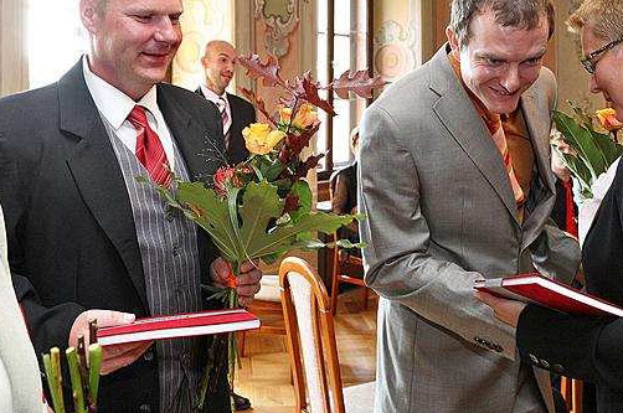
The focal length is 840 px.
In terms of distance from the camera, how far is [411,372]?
81.1 inches

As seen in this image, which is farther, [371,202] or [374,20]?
[374,20]

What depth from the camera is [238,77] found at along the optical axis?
6.06 m

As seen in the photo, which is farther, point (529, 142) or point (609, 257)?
point (529, 142)

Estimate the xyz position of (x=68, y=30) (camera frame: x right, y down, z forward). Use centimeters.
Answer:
(-162, -118, 565)

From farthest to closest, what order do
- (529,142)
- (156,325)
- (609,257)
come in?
1. (529,142)
2. (609,257)
3. (156,325)

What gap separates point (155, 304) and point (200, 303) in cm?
14

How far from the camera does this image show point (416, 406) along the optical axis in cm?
204

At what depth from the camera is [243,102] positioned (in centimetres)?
545

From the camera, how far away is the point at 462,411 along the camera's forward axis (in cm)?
201

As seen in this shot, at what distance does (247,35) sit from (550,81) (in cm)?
403

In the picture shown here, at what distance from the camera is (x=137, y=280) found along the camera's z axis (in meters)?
1.74

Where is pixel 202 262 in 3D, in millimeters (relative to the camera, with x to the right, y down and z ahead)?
(-243, 125, 1904)

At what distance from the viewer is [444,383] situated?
2025mm

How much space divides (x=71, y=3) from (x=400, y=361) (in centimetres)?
435

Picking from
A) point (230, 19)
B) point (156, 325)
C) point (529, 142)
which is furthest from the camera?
point (230, 19)

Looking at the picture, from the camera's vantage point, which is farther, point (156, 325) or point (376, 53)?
point (376, 53)

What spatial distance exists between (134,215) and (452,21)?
0.91 m

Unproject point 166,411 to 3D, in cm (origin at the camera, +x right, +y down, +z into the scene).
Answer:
(-31, 43, 181)

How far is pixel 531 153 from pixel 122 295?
1125mm

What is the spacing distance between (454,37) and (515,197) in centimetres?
42

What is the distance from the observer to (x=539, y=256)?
215cm

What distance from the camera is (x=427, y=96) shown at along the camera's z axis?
6.69 feet
